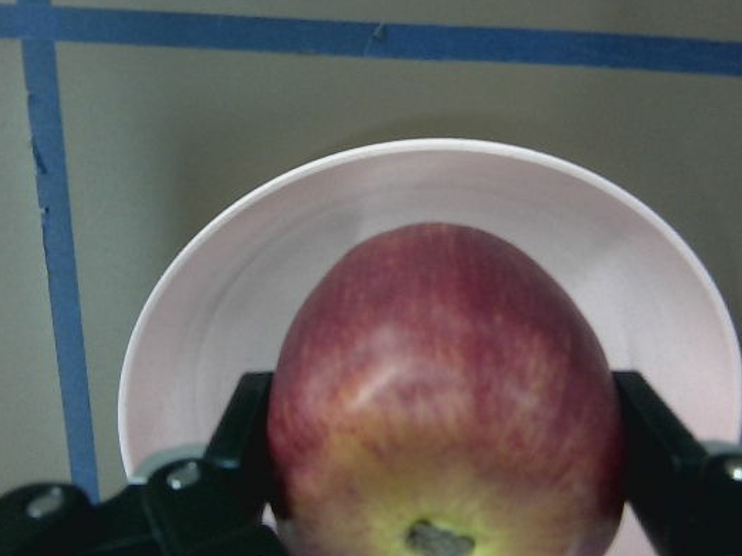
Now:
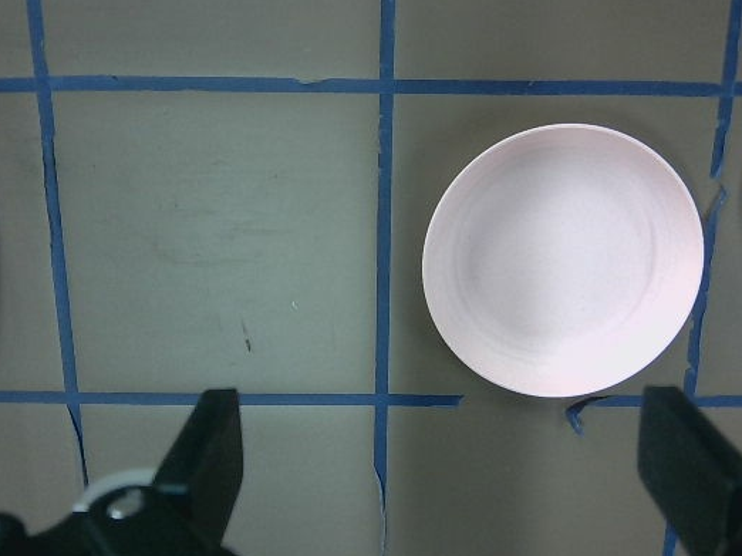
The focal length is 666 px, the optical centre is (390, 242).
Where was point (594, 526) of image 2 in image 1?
out of view
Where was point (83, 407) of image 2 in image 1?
out of view
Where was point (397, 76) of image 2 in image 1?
[57, 5]
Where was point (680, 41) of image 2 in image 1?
out of view
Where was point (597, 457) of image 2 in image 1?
out of view
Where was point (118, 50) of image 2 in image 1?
out of view
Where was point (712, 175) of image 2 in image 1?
out of view
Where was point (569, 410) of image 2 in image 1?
out of view
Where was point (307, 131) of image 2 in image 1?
out of view
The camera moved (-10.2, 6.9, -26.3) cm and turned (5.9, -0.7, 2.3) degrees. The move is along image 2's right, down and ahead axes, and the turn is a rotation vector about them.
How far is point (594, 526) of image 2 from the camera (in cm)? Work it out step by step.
In image 1: out of view, so can't triangulate
Estimated depth ≈ 54.3 cm
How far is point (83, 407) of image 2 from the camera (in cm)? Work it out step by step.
In image 1: out of view, so can't triangulate
Estimated depth ≈ 51.4 cm
